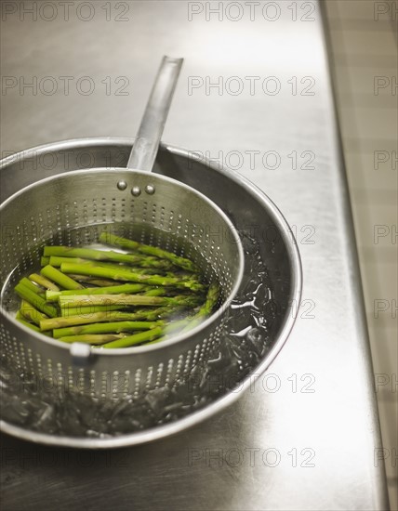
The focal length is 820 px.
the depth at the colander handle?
82.0 cm
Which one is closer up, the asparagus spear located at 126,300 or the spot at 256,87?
The asparagus spear located at 126,300
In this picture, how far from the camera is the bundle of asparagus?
78.6 cm
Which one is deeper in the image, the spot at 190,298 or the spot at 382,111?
The spot at 382,111
